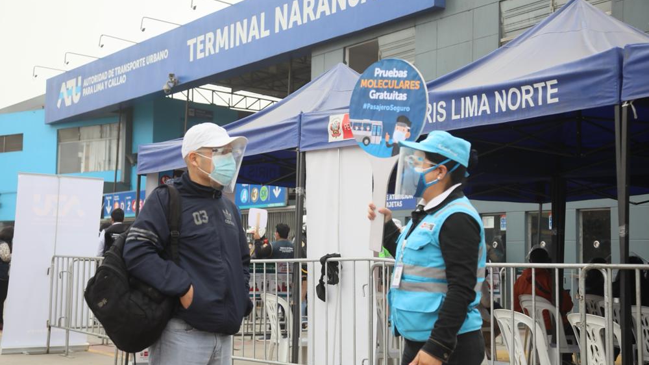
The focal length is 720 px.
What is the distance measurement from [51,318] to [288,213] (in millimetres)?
14248

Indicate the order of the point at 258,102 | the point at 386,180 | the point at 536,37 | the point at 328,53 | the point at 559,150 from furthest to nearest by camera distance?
the point at 258,102
the point at 328,53
the point at 559,150
the point at 536,37
the point at 386,180

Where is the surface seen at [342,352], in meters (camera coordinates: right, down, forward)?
(0.18, 1.63, 6.95)

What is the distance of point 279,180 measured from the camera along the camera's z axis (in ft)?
38.6

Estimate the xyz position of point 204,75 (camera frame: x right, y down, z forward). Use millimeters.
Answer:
(-3884, -3484, 23461)

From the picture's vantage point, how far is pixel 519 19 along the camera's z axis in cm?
1504

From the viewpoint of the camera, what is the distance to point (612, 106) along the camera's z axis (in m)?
7.18

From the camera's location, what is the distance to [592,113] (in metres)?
7.77

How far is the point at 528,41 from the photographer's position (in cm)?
708

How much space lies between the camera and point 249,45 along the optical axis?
2170 centimetres

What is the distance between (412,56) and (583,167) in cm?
848

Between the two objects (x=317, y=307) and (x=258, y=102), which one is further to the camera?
(x=258, y=102)

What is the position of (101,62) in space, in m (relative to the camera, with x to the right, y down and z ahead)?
(-9.05, -4.86, 29.35)

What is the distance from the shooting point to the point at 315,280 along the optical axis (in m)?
7.29

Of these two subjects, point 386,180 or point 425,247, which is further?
point 386,180

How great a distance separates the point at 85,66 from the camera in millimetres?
30442

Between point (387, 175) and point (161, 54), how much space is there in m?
21.9

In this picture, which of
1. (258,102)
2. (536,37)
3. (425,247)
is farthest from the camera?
(258,102)

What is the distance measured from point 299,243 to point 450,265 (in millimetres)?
4910

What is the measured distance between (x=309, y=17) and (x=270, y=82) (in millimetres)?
8940

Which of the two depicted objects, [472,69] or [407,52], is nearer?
[472,69]

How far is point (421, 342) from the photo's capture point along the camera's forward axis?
11.1 feet

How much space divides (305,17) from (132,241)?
55.3 ft
